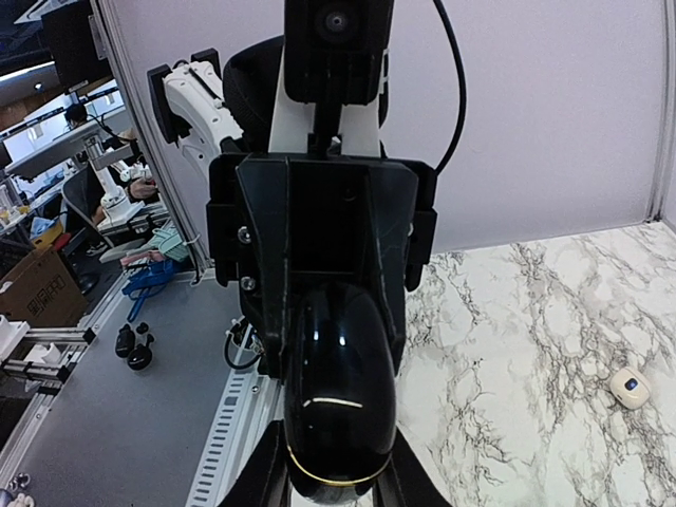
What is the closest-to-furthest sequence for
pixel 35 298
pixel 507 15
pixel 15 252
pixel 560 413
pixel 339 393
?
1. pixel 339 393
2. pixel 560 413
3. pixel 507 15
4. pixel 35 298
5. pixel 15 252

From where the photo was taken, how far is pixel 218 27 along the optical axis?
0.514 m

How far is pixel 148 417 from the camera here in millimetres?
455

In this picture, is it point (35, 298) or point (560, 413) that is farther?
point (35, 298)

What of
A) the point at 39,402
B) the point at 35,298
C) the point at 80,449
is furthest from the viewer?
the point at 35,298

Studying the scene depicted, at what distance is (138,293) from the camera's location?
0.740 m

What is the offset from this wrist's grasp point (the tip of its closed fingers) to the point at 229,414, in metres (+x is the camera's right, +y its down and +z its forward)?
(-0.134, 0.167, 0.348)

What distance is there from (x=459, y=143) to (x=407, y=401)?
0.431 meters

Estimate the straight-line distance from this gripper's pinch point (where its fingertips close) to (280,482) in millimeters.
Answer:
25

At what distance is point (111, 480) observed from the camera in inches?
14.44

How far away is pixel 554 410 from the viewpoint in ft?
1.092

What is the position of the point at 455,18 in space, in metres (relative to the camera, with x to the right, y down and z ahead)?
(0.200, -0.367, 0.471)

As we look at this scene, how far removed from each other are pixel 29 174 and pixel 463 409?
1036 mm

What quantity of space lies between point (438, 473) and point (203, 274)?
61.6 cm

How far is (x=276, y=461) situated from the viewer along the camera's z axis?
0.072 meters

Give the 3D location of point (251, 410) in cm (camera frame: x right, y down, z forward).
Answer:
(-10.1, 21.0, 44.1)

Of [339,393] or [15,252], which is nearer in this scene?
[339,393]

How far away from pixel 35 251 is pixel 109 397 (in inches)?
95.61

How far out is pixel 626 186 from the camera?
573mm

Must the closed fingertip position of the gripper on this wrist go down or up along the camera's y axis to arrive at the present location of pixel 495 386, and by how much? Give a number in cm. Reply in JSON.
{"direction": "down", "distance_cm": 11.1}

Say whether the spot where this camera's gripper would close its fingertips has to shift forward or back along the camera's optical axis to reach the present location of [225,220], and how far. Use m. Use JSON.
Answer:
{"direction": "forward", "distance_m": 0.054}

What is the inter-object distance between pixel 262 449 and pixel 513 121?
25.27 inches

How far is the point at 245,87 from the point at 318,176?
10.2 cm

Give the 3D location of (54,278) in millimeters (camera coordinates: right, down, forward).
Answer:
(-1972, 197, 2099)

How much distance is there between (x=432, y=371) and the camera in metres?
0.432

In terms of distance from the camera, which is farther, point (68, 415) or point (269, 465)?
point (68, 415)

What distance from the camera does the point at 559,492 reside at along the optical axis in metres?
0.255
